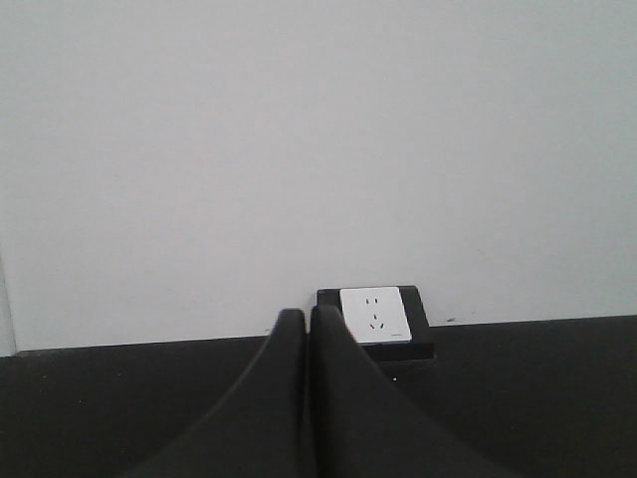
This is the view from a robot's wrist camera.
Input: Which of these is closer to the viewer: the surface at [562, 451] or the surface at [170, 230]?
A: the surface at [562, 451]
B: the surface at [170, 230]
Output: A
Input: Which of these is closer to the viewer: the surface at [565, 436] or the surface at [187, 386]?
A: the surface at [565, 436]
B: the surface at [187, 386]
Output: A
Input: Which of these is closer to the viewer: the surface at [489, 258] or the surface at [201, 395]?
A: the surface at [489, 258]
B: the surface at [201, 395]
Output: B
